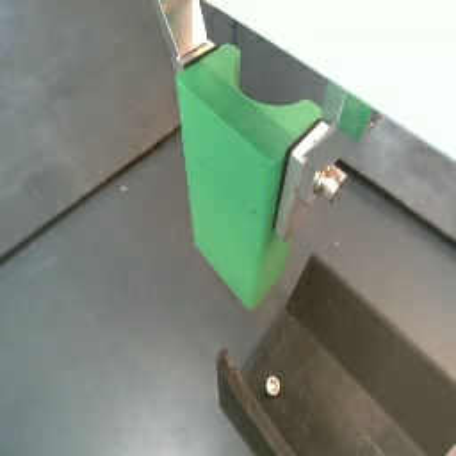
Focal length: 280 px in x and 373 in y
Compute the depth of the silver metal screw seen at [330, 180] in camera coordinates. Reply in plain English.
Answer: In camera coordinates, the silver metal screw seen at [330, 180] has a depth of 4.3 inches.
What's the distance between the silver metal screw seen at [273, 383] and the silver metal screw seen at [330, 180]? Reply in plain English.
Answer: In the real scene, the silver metal screw seen at [273, 383] and the silver metal screw seen at [330, 180] are separated by 5.1 inches, point to point.
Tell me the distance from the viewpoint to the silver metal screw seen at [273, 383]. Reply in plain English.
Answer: The range from the camera to the silver metal screw seen at [273, 383] is 7.7 inches.
